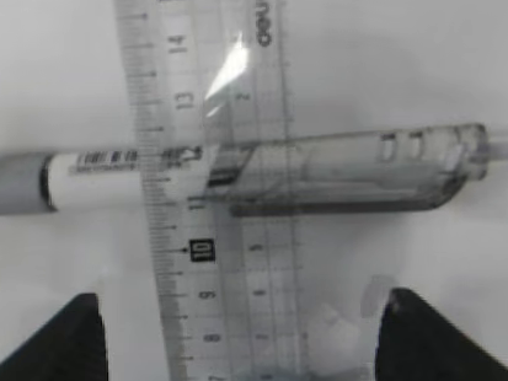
- Looking from the camera, on which side of the ruler near 219,156 would you fail to find the grey-and-white pen near 96,180, left or right? Format: JSON
- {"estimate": "right"}
- After mirroring the image horizontally, which of the two has the larger x coordinate, the ruler near 219,156 or the grey-and-white pen near 96,180? Format: JSON
- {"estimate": "the grey-and-white pen"}
